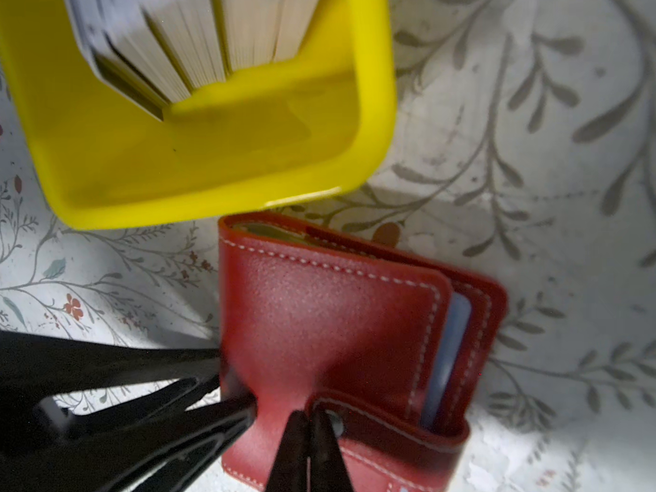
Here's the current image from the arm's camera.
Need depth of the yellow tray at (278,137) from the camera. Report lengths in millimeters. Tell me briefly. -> The yellow tray sits about 97 millimetres away.
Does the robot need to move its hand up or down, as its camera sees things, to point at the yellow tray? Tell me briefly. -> I'd say up.
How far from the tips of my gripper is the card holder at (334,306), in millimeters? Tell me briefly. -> Close to 37 millimetres.
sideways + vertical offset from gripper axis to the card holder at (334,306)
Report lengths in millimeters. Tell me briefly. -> You'd move 7 millimetres to the right and 35 millimetres up.
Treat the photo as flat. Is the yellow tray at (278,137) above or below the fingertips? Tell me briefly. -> In the photo, the yellow tray at (278,137) is above the fingertips.
